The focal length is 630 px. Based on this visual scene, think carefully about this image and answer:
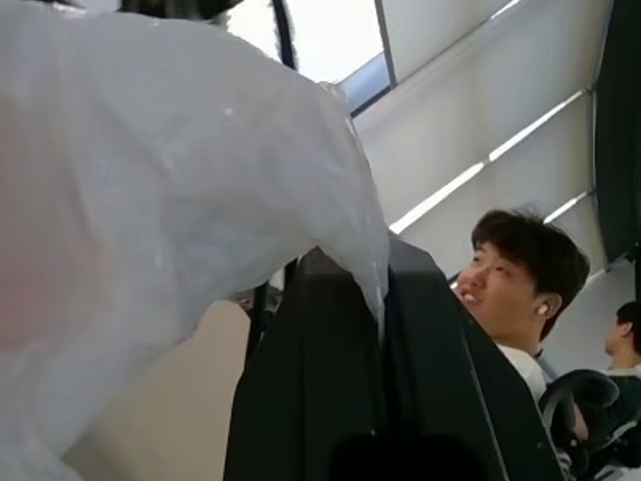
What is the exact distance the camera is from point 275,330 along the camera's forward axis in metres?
0.073

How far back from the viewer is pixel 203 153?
0.092 meters

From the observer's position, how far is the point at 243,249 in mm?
97

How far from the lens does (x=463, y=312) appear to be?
0.244ft

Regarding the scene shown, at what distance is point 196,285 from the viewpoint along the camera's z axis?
104mm

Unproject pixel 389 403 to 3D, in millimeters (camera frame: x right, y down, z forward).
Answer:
(7, 17, 68)

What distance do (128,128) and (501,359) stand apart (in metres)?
0.064

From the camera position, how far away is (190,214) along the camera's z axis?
98 mm

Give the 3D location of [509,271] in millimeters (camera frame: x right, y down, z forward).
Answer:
(302, 49, 1030)

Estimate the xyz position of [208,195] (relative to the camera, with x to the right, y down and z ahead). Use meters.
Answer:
(-0.017, -0.007, 0.094)

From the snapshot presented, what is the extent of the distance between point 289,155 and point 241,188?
0.010 metres

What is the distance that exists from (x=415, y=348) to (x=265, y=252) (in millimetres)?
34

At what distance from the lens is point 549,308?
1.041m

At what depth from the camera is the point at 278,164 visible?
84mm

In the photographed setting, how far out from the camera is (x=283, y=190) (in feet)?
0.273
